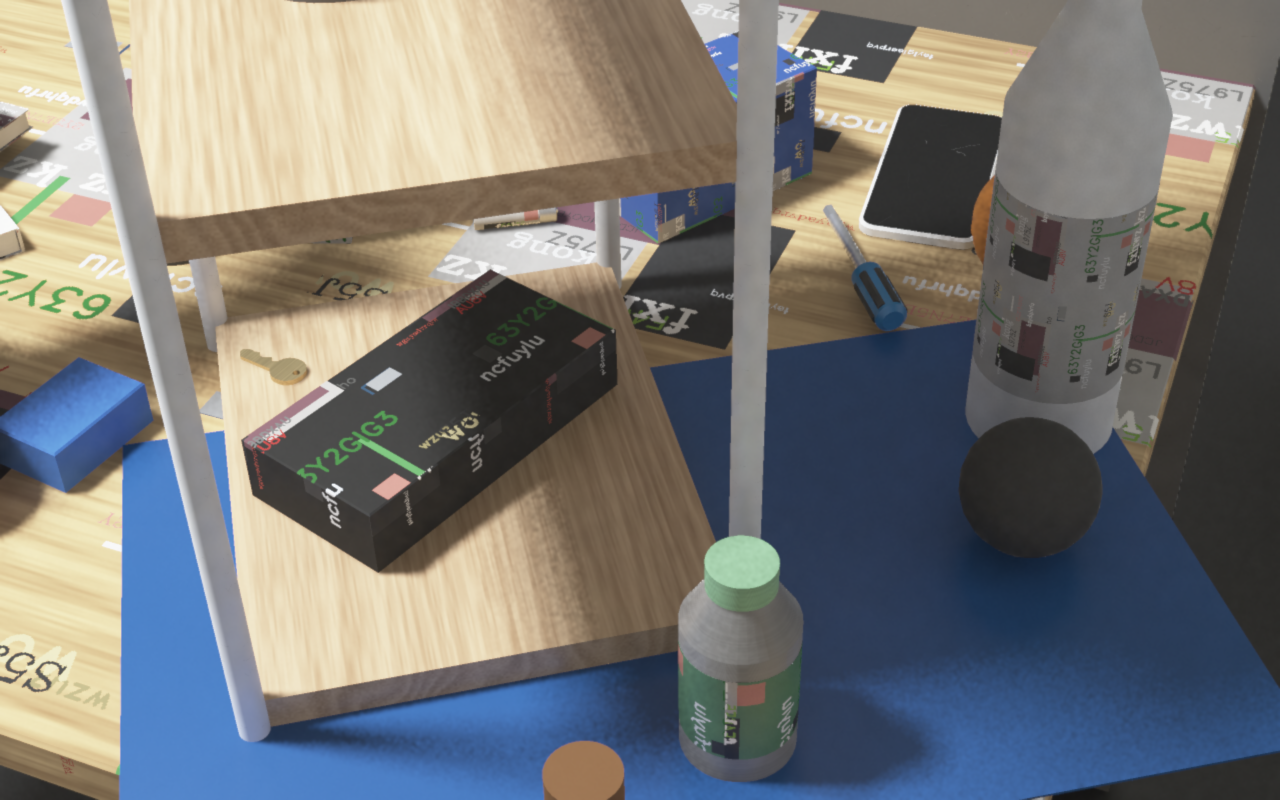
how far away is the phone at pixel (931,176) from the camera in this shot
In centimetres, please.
112.4 cm.

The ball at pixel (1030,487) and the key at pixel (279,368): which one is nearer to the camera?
The ball.

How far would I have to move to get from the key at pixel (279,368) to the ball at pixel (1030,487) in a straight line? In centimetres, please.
39.7 cm.

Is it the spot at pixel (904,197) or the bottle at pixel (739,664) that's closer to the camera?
The bottle at pixel (739,664).

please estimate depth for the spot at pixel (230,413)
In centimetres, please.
94.5 cm.

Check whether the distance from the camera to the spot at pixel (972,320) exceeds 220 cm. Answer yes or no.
No.

